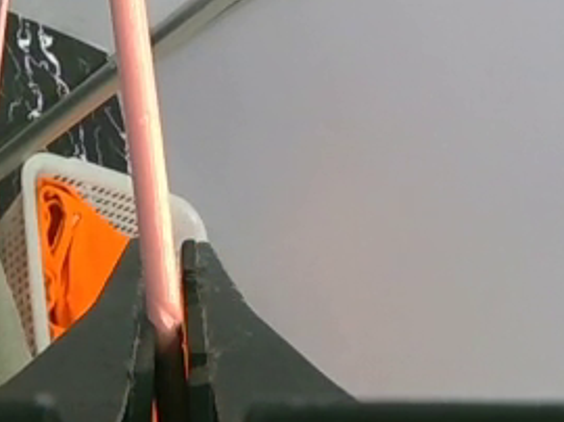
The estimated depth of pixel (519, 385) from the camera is 808 millimeters.
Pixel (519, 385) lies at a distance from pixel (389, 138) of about 285 millimeters.
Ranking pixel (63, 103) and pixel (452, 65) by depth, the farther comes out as pixel (452, 65).
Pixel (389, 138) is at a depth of 911 millimeters.
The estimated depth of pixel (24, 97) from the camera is 923 millimeters.
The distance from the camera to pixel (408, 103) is 905 millimeters.
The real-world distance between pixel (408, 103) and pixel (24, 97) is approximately 439 millimeters.
